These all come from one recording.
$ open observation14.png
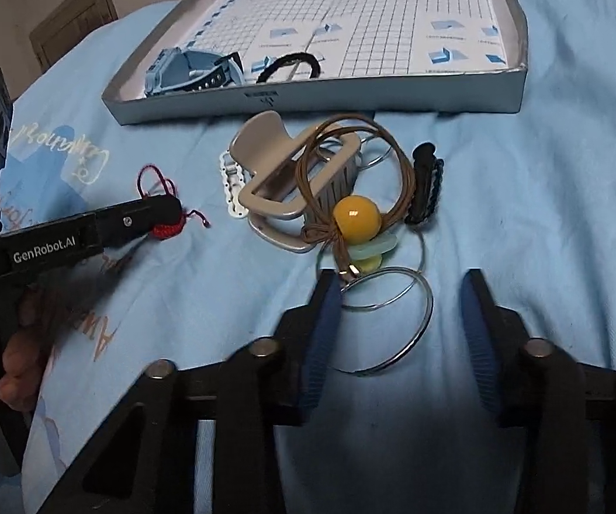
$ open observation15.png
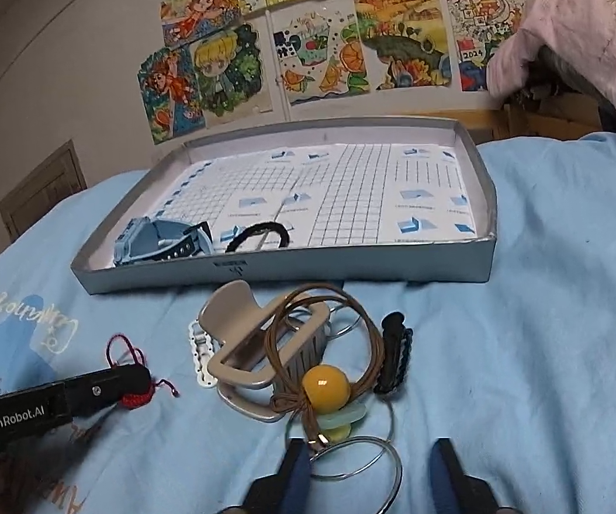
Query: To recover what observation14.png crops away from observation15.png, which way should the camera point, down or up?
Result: Up.
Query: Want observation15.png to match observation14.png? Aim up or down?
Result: Down.
